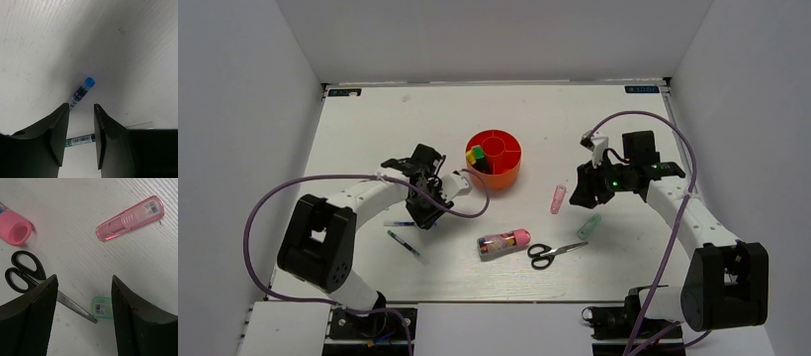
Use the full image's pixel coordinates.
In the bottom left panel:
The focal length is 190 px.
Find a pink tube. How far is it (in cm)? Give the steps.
Position in the image: (130, 217)
Edges: (97, 237), (162, 204)
Apparent size = sqrt((162 - 97)^2 + (237 - 204)^2) = 73 px
True size: about 8.5 cm
Distance from the camera = focal length * true size / apparent size = 190 * 8.5 / 73 = 22.1 cm
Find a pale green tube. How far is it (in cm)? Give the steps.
Position in the image: (102, 308)
Edges: (101, 318), (103, 297)
Apparent size = sqrt((103 - 101)^2 + (318 - 297)^2) = 21 px
True size: about 2.8 cm
Distance from the camera = focal length * true size / apparent size = 190 * 2.8 / 21 = 25.3 cm
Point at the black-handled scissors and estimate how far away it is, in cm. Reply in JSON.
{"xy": [26, 270], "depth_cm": 28.2}
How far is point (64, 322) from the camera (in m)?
0.28
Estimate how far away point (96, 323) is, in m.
0.26
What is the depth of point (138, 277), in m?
0.24
